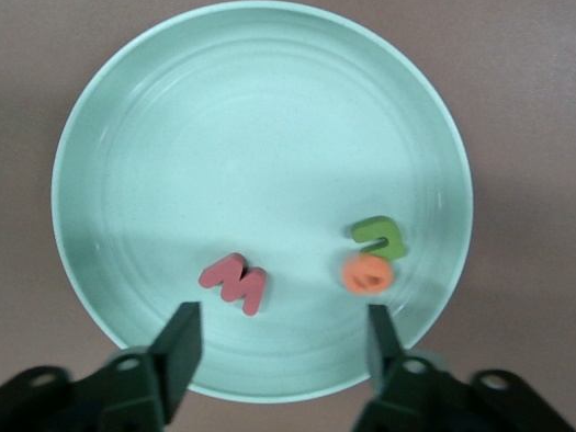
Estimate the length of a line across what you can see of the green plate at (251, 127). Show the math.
Actual span ~ 19.7 cm
Opposite edges: (84, 93), (443, 306)
Span in pixels = sqrt((443 - 84)**2 + (306 - 93)**2) = 417 px
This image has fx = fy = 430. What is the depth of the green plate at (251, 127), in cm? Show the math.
Distance = focal length * actual span / span in pixels = 430 * 19.7 / 417 = 20.3 cm
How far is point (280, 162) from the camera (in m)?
0.214
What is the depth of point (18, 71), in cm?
20.9
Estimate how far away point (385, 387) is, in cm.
10.5
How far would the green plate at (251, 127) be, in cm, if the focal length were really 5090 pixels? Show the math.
Distance = focal length * actual span / span in pixels = 5090 * 19.7 / 417 = 240.5 cm
